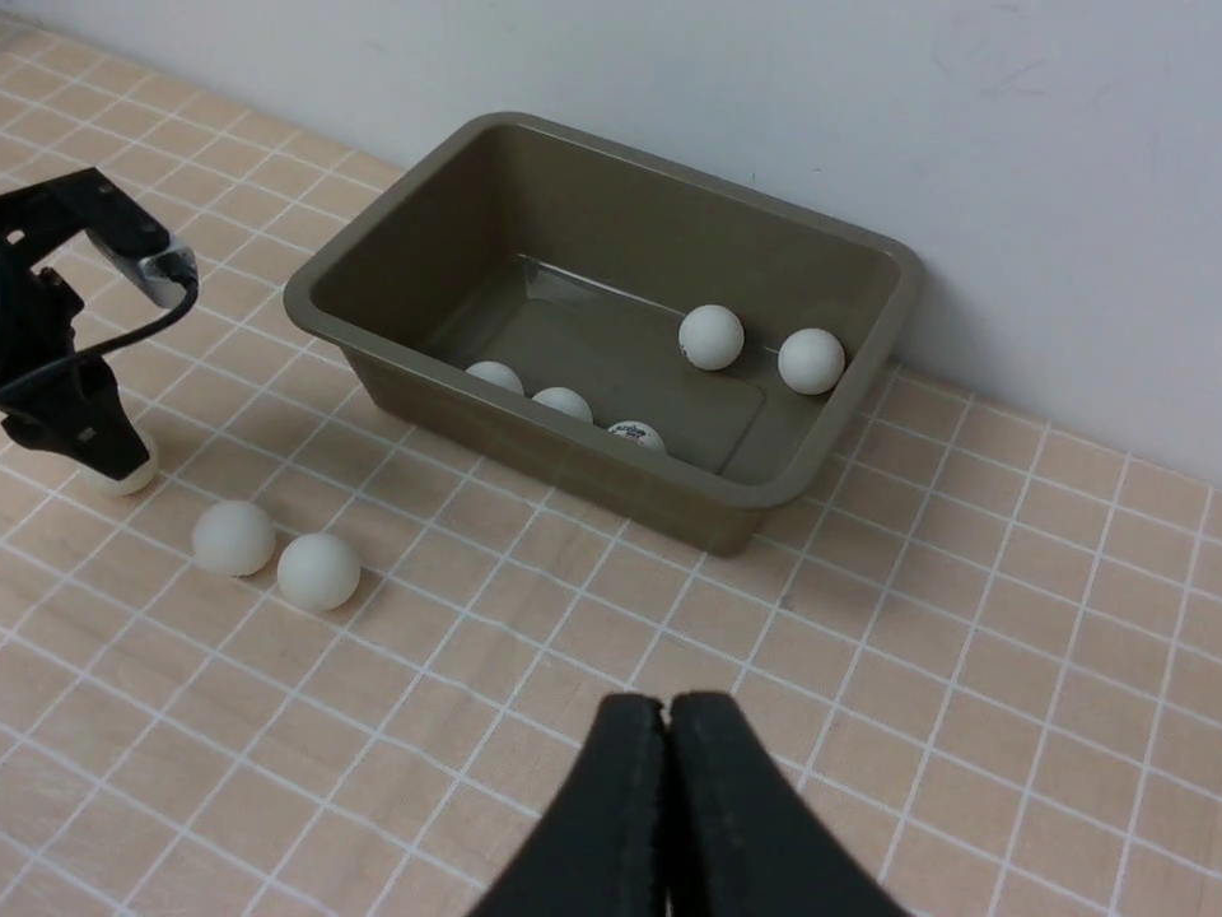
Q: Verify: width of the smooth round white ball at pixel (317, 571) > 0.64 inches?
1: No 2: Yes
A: 2
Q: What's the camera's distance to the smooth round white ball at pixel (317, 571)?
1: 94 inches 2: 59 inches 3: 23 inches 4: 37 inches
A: 3
